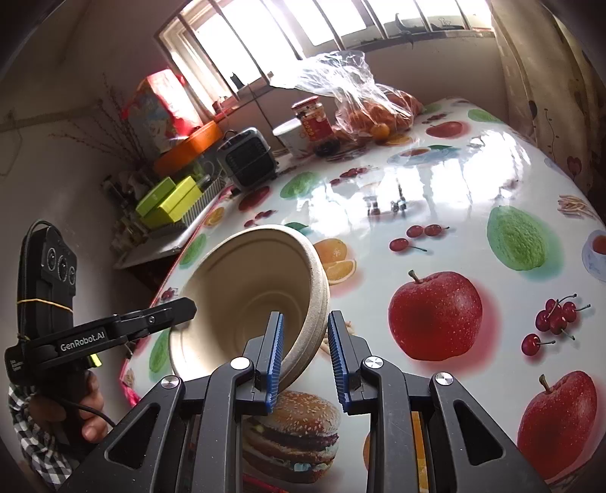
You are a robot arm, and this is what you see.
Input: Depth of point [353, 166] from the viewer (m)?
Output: 0.396 metres
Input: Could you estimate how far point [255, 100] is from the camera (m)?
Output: 0.678 metres
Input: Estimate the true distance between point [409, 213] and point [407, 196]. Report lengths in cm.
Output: 3.7 centimetres
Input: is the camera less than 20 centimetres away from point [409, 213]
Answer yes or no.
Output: No
